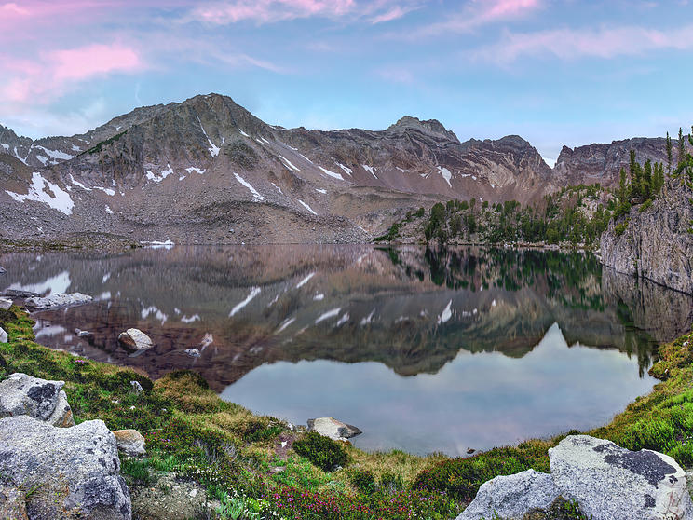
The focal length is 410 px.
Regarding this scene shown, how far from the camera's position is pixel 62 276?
2707 inches

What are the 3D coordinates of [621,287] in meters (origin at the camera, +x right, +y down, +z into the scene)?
(39.53, 3.97, 58.32)

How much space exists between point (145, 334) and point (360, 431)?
23090 mm

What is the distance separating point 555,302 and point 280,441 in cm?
4427

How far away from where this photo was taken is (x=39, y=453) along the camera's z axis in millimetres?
7077

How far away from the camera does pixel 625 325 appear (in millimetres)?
36368

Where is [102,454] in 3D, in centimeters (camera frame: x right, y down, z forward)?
(-425, 339, 739)

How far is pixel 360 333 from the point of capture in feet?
121

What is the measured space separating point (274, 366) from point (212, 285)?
3781 cm

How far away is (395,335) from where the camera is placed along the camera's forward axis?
36096 millimetres

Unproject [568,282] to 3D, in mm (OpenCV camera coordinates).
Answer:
(36440, 3767, 66859)

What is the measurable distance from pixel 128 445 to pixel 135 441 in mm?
261

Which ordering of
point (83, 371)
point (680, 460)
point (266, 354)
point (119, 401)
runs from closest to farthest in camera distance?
point (680, 460)
point (119, 401)
point (83, 371)
point (266, 354)

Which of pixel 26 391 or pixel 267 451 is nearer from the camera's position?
pixel 26 391

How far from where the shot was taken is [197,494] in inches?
329

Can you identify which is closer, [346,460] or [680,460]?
[680,460]

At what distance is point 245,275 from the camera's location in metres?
75.3

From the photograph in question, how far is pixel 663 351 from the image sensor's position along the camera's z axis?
1069 inches

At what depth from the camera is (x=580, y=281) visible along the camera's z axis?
6741 centimetres

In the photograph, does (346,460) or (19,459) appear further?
(346,460)

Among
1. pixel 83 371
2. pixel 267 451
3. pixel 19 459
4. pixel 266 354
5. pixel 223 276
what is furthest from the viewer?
pixel 223 276

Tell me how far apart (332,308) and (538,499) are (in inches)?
1573

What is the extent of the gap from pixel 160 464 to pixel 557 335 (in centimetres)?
3434
